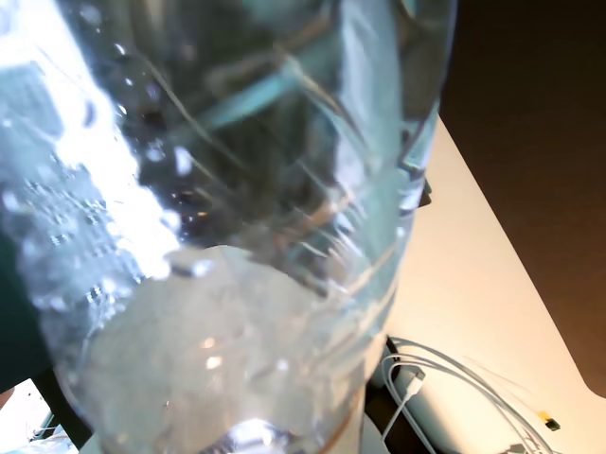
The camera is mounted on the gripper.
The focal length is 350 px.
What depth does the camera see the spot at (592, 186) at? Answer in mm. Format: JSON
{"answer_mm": 163}
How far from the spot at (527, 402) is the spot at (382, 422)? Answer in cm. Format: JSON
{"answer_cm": 17.4}
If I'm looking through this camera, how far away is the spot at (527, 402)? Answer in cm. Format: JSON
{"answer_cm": 26.4}
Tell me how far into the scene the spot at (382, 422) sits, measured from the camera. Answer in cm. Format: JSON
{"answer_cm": 39.9}
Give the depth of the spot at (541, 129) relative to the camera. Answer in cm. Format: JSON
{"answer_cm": 16.8}
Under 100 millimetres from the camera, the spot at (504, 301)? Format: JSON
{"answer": false}
